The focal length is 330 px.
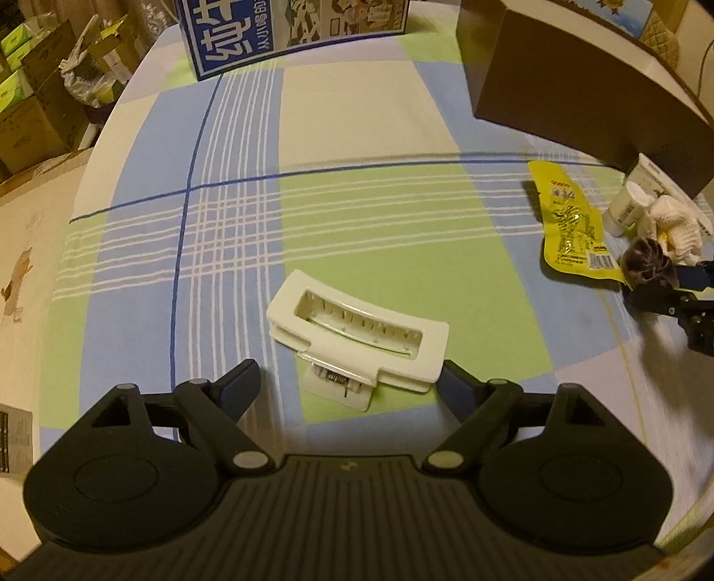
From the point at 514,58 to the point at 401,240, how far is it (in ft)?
0.621

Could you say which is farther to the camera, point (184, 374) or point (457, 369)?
point (184, 374)

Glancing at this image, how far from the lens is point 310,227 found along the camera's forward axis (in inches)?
8.38

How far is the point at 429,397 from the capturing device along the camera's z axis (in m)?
0.165

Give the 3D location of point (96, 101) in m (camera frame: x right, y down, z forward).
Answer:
(-0.728, -0.524, 0.641)

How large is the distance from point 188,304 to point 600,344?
271mm

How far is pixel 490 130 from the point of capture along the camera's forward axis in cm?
26.6

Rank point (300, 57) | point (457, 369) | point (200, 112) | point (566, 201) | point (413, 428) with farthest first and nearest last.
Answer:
point (300, 57)
point (200, 112)
point (566, 201)
point (413, 428)
point (457, 369)

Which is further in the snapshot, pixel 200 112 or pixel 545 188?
pixel 200 112

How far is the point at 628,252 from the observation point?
0.189 m

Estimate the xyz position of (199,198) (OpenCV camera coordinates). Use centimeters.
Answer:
(-11.0, -6.3, 22.3)

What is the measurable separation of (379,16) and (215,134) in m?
0.265

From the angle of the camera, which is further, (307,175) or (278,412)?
(307,175)

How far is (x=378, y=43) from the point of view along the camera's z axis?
0.337 meters

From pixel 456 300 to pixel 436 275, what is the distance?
2.0 cm

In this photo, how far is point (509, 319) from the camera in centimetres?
18.6

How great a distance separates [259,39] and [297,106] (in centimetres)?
11.9

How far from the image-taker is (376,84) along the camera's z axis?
291mm

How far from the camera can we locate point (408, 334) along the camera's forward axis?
155mm

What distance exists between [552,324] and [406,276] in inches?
4.01

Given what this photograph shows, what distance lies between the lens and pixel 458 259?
20.5 cm

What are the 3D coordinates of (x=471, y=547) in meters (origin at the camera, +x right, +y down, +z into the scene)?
(0.018, 0.040, 0.036)

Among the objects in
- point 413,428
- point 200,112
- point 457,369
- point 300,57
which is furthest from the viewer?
point 300,57
